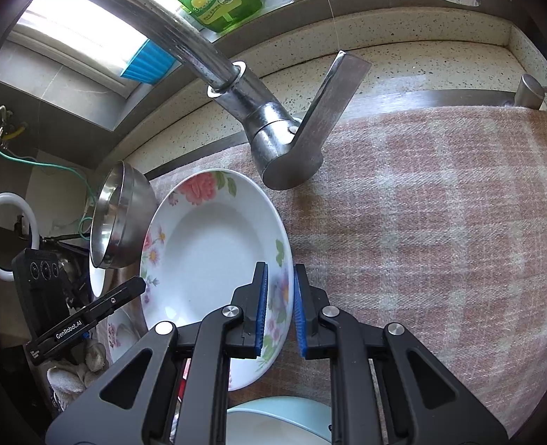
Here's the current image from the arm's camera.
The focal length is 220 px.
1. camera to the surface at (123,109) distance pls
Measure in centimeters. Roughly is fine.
The surface at (123,109) sits about 38 centimeters away.
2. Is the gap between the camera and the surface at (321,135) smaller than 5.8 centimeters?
no
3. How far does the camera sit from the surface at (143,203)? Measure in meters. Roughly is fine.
About 0.22 meters from the camera.
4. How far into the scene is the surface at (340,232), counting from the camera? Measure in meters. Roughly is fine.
Roughly 0.14 meters.
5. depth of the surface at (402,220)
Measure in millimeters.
Looks like 119 millimeters.
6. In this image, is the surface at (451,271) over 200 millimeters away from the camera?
no
